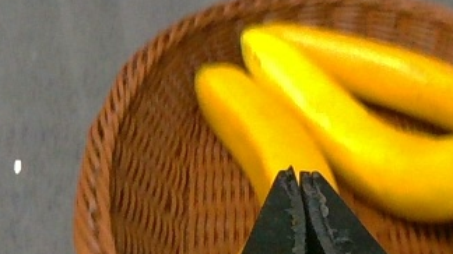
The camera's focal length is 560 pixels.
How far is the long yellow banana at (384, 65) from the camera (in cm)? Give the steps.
Real size ≈ 4.1 cm
Edge pixels: (372, 102), (392, 44)
Apparent size = sqrt((392 - 372)^2 + (102 - 44)^2) = 61 px
Depth = focal length * real size / apparent size = 560 * 4.1 / 61 = 37.6 cm
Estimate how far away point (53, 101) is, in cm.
40.9
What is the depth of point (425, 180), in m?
0.263
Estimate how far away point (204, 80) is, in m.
0.359
